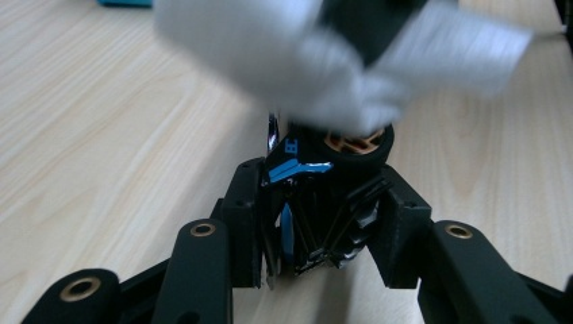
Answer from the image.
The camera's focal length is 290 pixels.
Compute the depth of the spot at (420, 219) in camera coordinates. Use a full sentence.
In this image, the depth of the spot at (420, 219) is roughly 0.070 meters.
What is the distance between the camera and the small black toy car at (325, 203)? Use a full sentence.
The depth of the small black toy car at (325, 203) is 0.079 meters.
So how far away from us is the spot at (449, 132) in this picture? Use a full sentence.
Measured from the camera, the spot at (449, 132) is 0.159 meters away.
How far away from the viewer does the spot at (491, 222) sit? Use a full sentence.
In camera coordinates, the spot at (491, 222) has a depth of 0.129 meters.
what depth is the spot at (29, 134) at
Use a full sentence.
Measured from the camera, the spot at (29, 134) is 0.162 meters away.
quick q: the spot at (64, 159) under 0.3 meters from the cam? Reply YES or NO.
YES
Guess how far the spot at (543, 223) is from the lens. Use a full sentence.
The spot at (543, 223) is at a depth of 0.128 meters.
